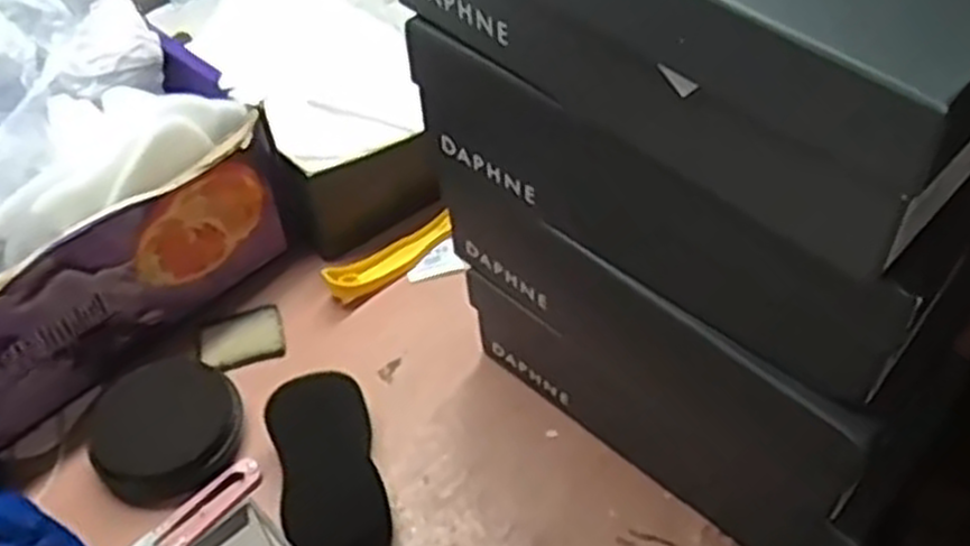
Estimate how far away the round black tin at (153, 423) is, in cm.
59.2
